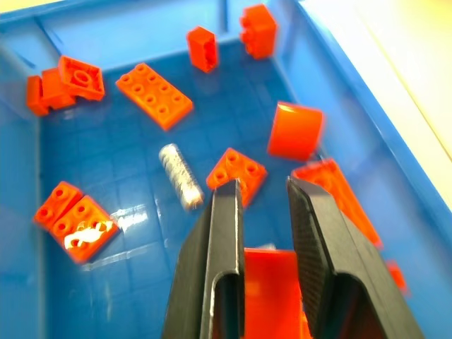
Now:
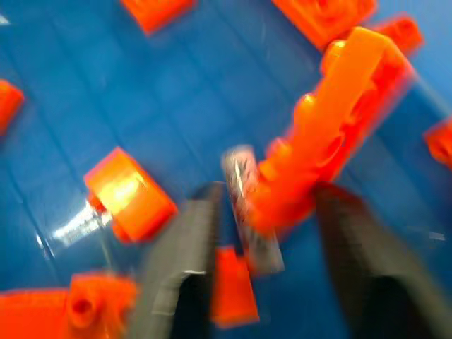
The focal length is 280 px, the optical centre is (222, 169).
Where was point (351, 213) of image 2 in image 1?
on the gripper
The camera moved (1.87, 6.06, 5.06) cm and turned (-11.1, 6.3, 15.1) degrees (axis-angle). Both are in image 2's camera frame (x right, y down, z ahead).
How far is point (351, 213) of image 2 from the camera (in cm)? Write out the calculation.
Same point in image 1: it moves with the camera, so can't triangulate
Estimated depth ≈ 7.6 cm
